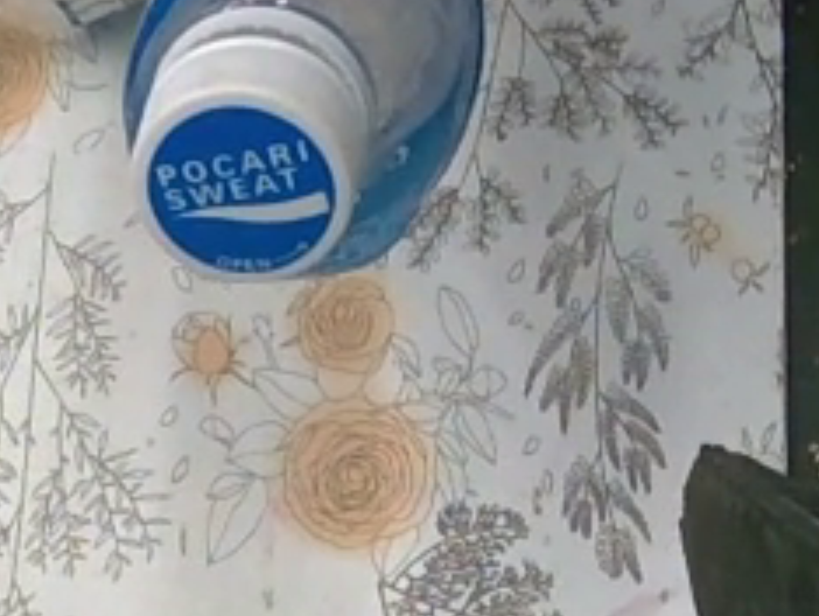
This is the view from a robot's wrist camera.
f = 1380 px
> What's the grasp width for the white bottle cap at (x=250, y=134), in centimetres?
2.8
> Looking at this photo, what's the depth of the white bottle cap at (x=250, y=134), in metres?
0.171
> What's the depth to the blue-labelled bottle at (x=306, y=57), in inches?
7.0
